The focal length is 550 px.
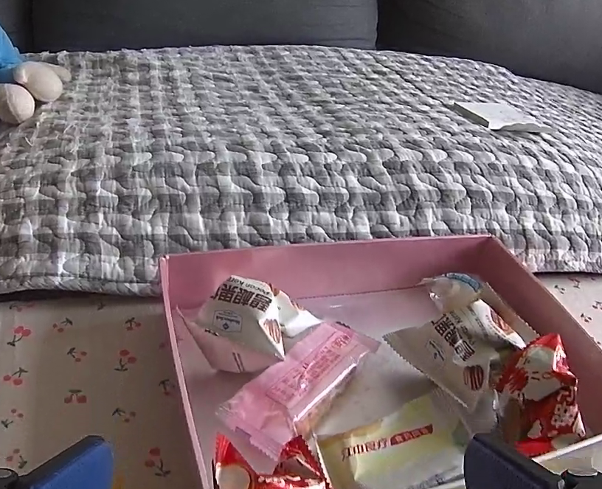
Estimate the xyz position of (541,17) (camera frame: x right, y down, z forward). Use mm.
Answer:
(450, -440, 911)

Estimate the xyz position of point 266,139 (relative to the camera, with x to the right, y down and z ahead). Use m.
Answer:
(-0.030, -0.092, 0.478)

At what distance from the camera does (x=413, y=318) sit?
1.267ft

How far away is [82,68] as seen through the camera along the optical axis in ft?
2.18

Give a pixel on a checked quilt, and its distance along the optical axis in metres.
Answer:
(290, 152), 0.460 metres

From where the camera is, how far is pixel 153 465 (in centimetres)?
26.5

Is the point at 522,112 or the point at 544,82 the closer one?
the point at 522,112

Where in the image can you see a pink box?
(350, 270)

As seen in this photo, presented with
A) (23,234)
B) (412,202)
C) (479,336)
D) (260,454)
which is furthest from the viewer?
(412,202)

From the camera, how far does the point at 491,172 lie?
18.52 inches

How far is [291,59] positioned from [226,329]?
0.55 meters

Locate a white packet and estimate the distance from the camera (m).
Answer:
(497, 114), 0.594 m

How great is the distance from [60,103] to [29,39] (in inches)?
10.71

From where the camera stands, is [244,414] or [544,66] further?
[544,66]

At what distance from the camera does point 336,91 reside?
0.64 metres

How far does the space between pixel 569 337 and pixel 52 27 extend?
0.78 m

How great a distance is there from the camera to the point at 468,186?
0.45m

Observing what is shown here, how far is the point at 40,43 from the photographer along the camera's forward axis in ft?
2.41

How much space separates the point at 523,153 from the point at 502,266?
0.534ft

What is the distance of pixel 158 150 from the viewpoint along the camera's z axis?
0.44m
